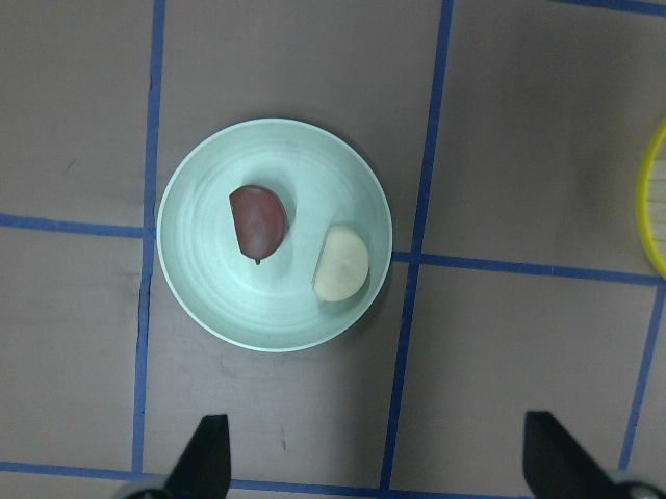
In this image, the depth of point <573, 327> is roughly 0.463 meters.
Relative to the camera, point <433, 476> sits at a depth of 0.481 meters.
The depth at point <17, 186> is 0.421 meters.
Point <555, 97> sits 0.429 meters from the camera.
